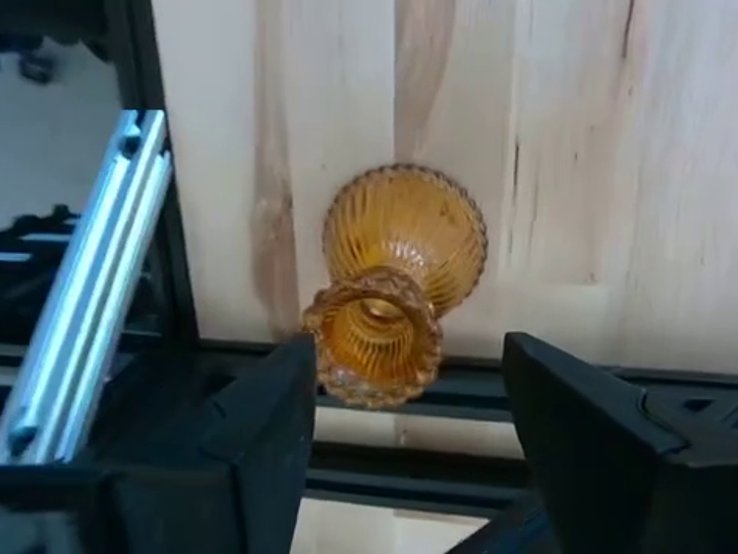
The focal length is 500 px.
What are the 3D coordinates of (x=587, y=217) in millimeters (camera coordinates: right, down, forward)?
(87, -24, 199)

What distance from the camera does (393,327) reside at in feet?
0.492

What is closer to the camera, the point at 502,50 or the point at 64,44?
the point at 502,50

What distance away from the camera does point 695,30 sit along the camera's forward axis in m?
0.169

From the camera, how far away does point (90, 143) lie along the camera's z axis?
0.229 metres

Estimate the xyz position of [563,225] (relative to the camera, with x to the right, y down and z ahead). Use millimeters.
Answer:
(79, -21, 202)

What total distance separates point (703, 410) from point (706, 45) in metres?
0.135

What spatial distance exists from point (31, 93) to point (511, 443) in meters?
0.275

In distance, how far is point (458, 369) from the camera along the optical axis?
0.750ft

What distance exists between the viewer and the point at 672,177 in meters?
0.188

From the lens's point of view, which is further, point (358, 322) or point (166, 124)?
point (166, 124)

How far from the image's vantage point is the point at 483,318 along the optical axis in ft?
0.732

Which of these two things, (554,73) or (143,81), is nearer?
(554,73)

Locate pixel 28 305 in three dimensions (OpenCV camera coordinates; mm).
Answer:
(-182, 15, 268)

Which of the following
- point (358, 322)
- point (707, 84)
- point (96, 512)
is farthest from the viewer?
point (707, 84)

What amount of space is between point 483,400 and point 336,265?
89 mm

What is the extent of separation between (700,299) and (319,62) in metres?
0.180

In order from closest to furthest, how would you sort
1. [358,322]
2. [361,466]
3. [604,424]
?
[604,424] → [358,322] → [361,466]

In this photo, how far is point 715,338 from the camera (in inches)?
8.16

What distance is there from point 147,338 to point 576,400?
230mm

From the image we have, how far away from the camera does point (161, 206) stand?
22.8 cm

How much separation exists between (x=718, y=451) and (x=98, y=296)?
0.194 m

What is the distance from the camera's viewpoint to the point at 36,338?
7.12 inches
